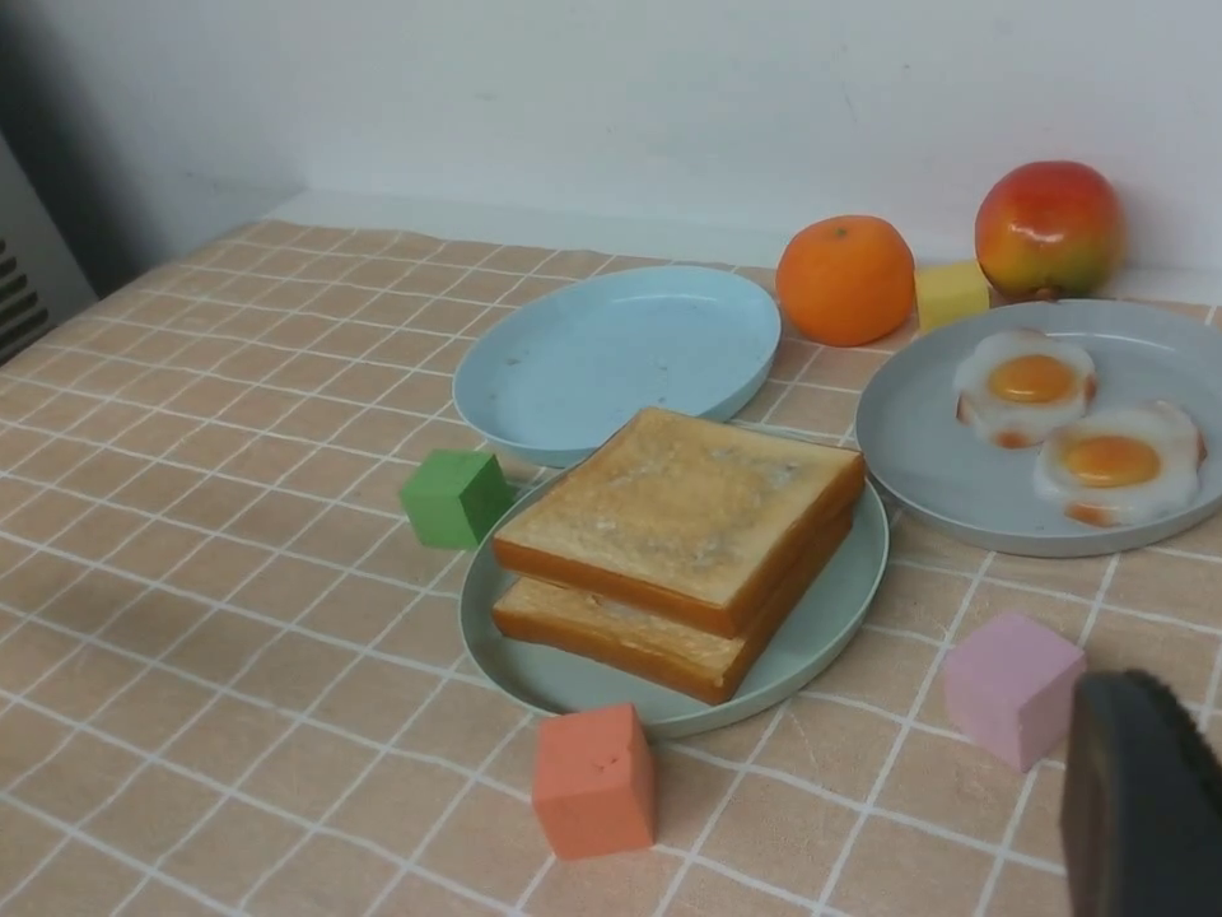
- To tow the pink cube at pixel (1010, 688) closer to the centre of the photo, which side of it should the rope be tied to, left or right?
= left
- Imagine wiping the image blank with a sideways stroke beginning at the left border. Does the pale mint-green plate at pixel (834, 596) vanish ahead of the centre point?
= no
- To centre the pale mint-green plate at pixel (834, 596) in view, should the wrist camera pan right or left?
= right
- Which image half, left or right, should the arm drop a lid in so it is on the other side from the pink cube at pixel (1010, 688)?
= left
